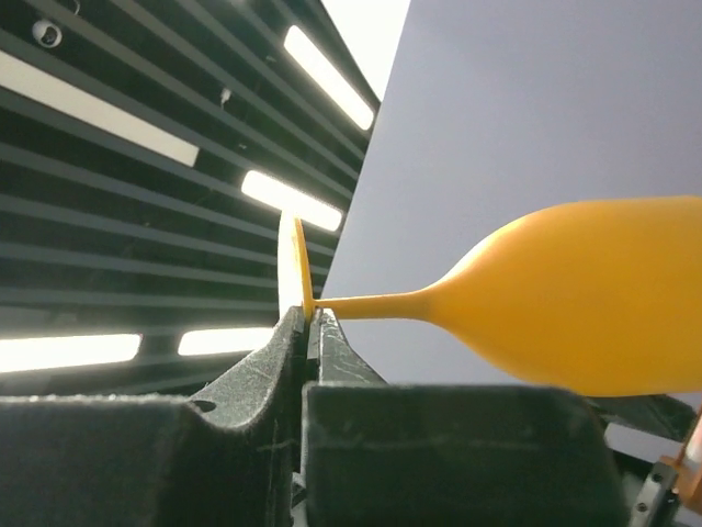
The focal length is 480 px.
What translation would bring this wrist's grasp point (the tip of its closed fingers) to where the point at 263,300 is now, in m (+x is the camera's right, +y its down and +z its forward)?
(-0.558, 0.220, 2.924)

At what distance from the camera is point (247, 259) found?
281.5 cm

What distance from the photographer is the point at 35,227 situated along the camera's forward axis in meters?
1.644

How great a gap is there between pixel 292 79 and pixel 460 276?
8.575ft

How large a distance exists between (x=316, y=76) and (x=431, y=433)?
2855mm

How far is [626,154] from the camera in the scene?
0.699 m

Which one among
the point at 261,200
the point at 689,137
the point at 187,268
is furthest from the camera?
the point at 261,200

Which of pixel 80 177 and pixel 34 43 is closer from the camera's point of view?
pixel 34 43

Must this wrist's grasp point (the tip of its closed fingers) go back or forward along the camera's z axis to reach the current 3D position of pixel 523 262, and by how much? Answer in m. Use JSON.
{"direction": "forward", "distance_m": 0.026}

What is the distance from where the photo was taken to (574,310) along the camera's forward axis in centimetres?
16.7

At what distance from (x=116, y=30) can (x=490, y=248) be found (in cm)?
190.2

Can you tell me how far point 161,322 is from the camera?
7.689 feet

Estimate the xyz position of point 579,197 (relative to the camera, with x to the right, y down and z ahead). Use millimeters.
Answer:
(343, -100, 726)

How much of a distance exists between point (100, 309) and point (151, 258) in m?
0.314

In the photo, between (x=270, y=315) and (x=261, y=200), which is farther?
(x=270, y=315)

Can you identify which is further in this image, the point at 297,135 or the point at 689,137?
the point at 297,135

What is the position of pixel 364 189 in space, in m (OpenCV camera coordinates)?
(0.024, -0.136, 0.879)

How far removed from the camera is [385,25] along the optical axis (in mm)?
1098

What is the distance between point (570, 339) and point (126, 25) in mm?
1963

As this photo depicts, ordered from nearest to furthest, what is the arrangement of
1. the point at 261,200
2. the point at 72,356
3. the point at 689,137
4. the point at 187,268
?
the point at 689,137 < the point at 72,356 < the point at 187,268 < the point at 261,200

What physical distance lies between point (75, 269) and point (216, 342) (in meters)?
1.082

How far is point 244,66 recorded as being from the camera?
2.226 metres

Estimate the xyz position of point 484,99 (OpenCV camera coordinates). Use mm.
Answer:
(217, -269, 785)

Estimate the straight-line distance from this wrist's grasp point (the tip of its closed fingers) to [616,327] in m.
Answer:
0.104

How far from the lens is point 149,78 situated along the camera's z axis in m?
1.812

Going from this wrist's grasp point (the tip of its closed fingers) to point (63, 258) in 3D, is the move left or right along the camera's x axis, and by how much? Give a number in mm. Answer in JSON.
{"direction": "left", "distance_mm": 1078}

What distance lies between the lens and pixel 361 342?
890 millimetres
